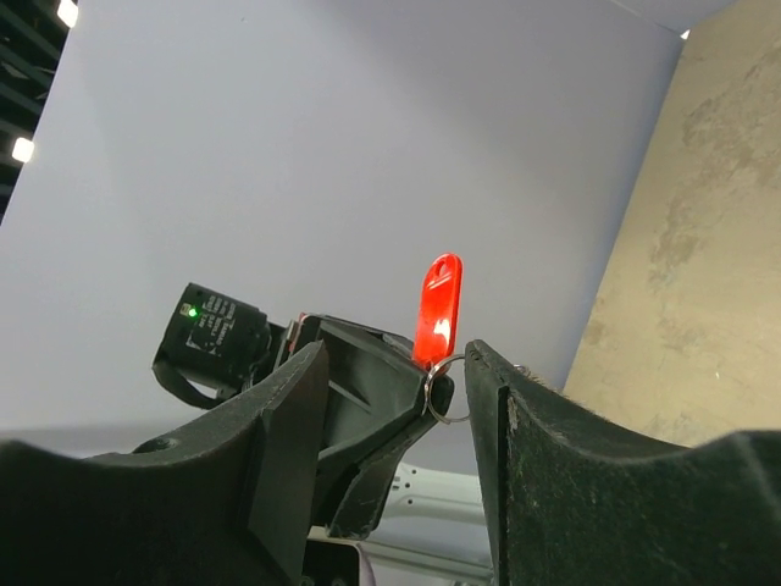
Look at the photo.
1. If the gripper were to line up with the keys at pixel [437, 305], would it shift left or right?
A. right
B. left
A. right
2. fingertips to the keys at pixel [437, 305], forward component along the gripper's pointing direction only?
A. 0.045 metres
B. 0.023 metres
B. 0.023 metres
